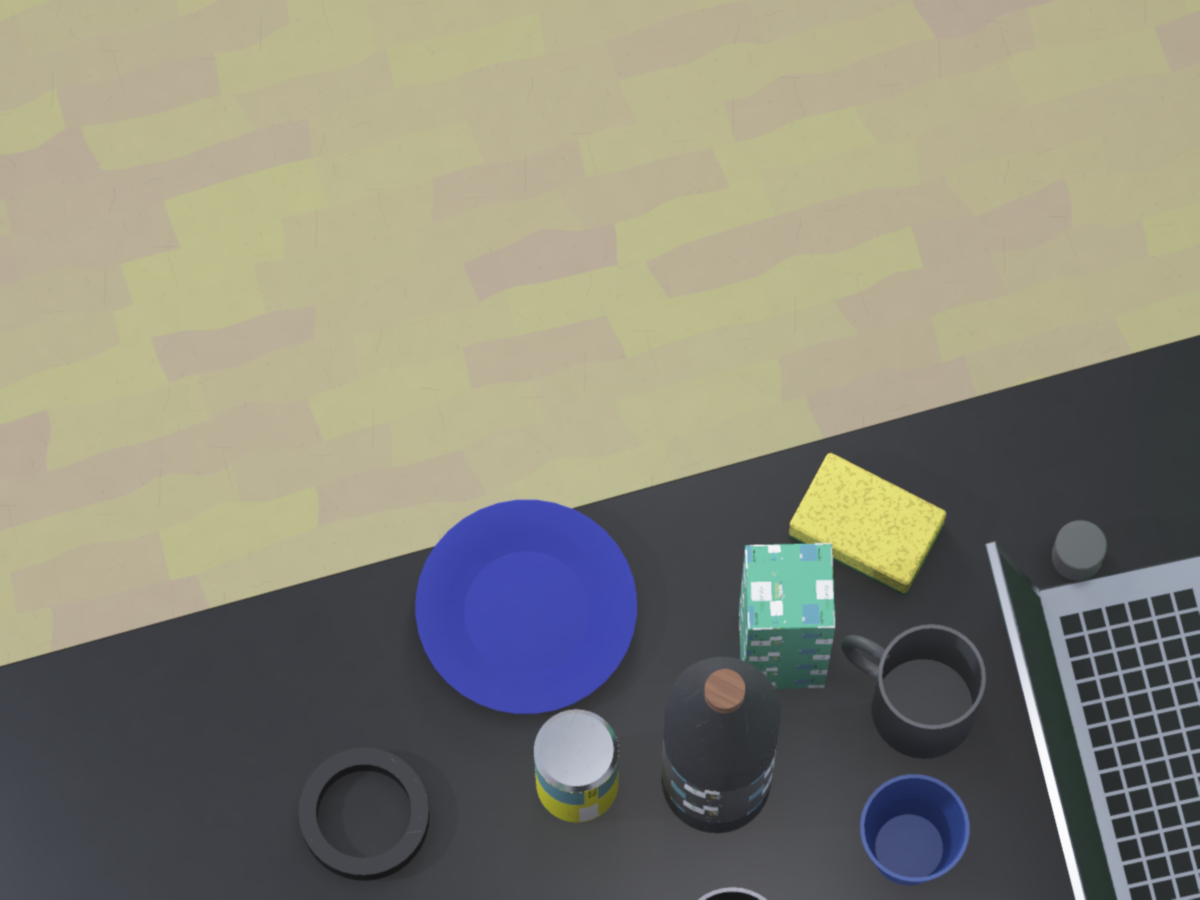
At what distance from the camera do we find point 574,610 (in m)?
3.816

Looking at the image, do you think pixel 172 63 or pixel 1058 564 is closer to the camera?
pixel 1058 564

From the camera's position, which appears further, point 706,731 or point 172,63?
point 172,63

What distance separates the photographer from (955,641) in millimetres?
3723

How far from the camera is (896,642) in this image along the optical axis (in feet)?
12.152

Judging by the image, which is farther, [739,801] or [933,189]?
[933,189]

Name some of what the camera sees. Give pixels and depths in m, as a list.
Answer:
- plate (526,606): 3.817 m
- box (788,612): 3.614 m

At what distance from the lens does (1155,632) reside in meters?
3.800

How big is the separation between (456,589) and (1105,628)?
526 mm

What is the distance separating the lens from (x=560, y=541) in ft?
12.553

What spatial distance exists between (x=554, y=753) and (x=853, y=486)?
0.351m

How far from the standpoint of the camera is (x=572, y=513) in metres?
3.820

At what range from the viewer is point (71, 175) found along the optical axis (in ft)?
16.065

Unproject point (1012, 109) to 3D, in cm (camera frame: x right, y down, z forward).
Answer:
(43.1, -35.5, 491.4)

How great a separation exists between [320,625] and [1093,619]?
2.052 feet

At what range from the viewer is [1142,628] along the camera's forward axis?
3.801 m

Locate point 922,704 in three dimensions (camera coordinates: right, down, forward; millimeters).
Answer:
(260, 205, 3793)

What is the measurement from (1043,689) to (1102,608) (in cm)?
17.2
